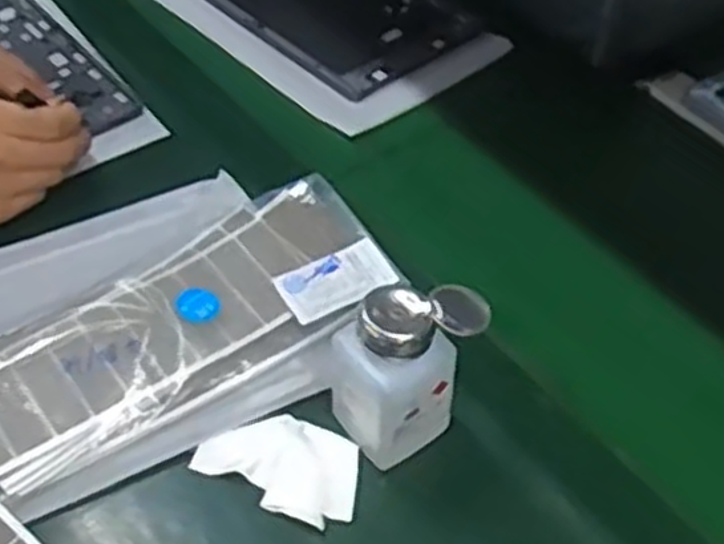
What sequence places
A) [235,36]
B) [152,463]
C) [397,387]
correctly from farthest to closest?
[235,36] > [152,463] > [397,387]

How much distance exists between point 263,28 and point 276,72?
83 mm

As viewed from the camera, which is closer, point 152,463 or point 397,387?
point 397,387

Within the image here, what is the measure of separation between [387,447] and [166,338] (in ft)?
0.480

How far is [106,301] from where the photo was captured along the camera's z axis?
0.594m

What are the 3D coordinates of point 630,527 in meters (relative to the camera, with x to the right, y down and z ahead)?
(0.150, 0.143, 0.513)

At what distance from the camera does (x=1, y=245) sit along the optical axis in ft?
2.147

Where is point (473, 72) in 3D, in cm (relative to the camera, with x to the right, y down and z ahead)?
(9.5, -16.8, 80.1)

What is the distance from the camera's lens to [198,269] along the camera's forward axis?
0.610 metres

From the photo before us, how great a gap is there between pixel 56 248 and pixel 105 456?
0.166m

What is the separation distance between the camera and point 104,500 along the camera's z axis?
534 mm

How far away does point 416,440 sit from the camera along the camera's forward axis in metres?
0.541

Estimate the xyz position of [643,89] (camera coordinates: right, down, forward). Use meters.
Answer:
(0.239, -0.154, 0.786)

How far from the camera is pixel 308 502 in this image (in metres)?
0.524

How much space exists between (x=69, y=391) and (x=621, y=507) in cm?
31.5

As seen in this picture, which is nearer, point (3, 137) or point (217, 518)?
point (217, 518)

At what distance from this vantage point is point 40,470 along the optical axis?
526mm

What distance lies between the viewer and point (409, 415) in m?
0.515

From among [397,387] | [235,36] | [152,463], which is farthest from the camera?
[235,36]

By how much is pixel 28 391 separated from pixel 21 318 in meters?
0.076

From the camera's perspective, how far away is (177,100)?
28.77 inches

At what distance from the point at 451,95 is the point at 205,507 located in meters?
0.409

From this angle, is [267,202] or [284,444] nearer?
[284,444]
